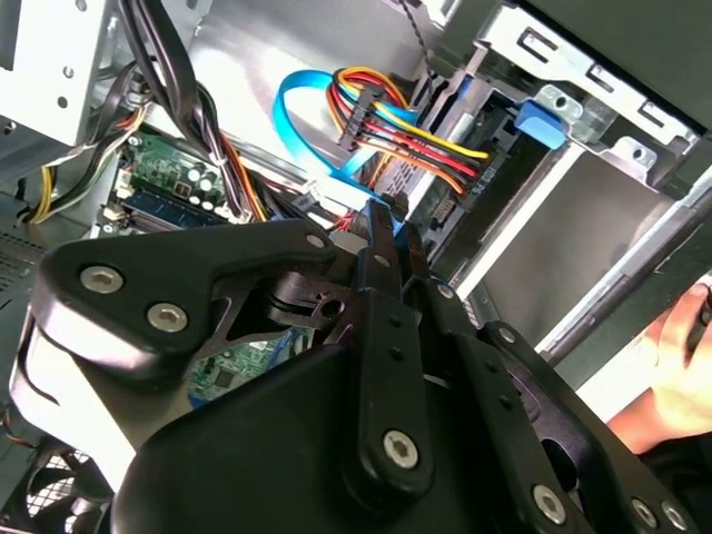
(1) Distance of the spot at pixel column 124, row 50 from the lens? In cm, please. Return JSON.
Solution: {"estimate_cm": 20.7}
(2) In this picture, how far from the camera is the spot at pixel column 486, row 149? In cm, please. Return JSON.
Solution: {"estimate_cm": 15.6}
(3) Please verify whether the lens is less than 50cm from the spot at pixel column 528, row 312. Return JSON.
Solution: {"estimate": true}
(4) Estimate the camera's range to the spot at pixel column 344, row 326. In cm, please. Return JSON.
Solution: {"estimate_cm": 9.9}
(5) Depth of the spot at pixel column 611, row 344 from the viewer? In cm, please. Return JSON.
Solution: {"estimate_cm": 17.8}
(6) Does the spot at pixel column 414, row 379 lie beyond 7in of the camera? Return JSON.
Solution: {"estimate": false}
